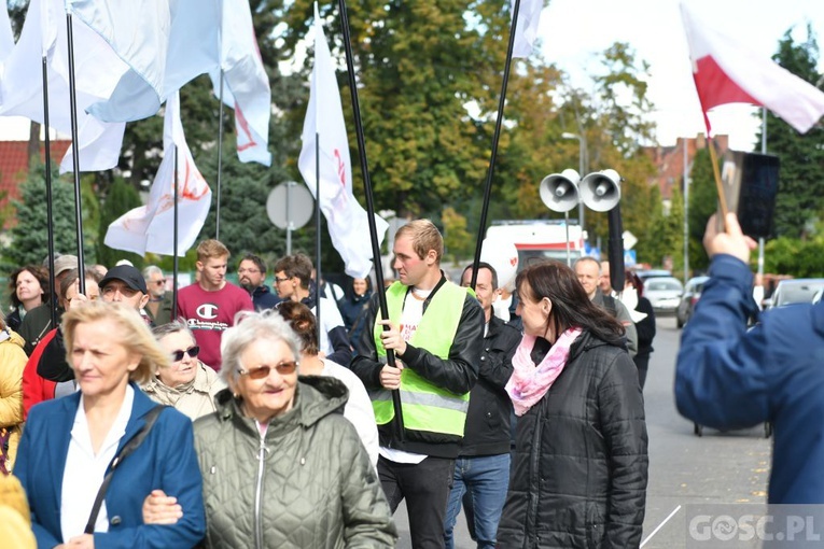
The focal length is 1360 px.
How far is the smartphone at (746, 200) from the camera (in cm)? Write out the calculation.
Opposite edges: (754, 152), (754, 239)
Real size parallel to the image plane ≈ 21.3 cm
Size in pixels = 239 − 152 = 87 px
Distance from the camera = focal length × real size / size in pixels = 1360 × 21.3 / 87 = 333.0 cm
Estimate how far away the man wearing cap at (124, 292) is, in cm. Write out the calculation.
Opposite edges: (100, 291), (151, 320)
Real size parallel to the image plane ≈ 31.6 cm
Size in pixels = √((151 − 100)² + (320 − 291)²) = 59 px
Distance from the camera = focal length × real size / size in pixels = 1360 × 31.6 / 59 = 728.4 cm
